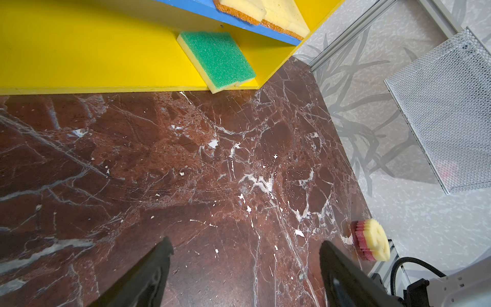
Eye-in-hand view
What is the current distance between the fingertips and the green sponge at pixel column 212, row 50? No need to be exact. 36 cm
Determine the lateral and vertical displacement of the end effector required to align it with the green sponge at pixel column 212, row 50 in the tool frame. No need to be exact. 6 cm to the left / 10 cm up
